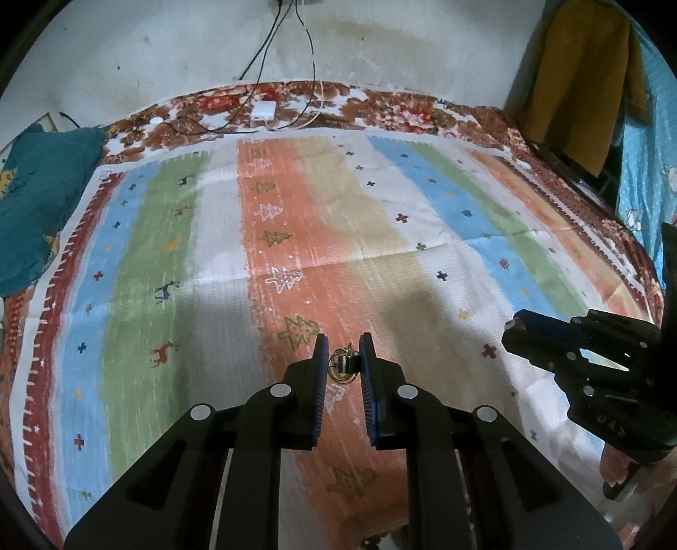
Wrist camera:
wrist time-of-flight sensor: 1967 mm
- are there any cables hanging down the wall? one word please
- yes
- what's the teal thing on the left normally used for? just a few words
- resting your head on
- Would the striped cloth at (339,220) be more than 10 inches from the camera in this shot? True or false?
- True
- I'm wondering how far the brown-red floral sheet at (394,110) is from the point at (250,105). No need to be exact.
- 18 inches
- Guess how far the white adapter at (263,110) is from the lens. No need to be exact.
- 25 inches
- What's the distance to the point at (218,205) from the camera position? No need to be exact.
- 14 inches
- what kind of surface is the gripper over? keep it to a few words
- a bed with a striped cover
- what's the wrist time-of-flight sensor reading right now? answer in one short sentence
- the wrist time-of-flight sensor reads 1967 mm.
